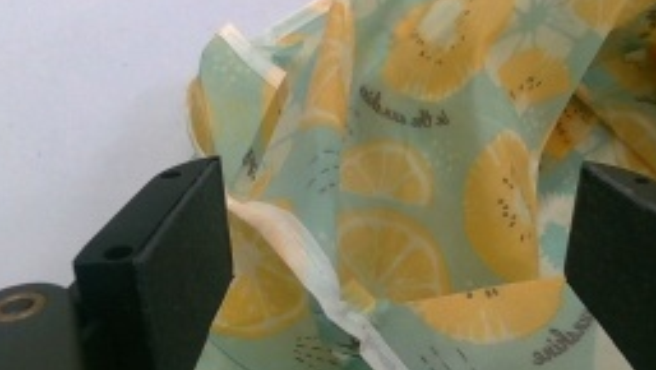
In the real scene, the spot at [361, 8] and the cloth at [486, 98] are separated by 5 cm, point to point.
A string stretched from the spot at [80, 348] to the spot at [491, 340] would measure 8 cm.
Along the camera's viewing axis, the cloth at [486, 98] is 15 cm out.
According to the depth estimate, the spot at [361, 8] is 17 cm from the camera.
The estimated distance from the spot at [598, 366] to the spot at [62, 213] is 18 cm.
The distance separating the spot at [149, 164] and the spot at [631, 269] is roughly 18 cm.
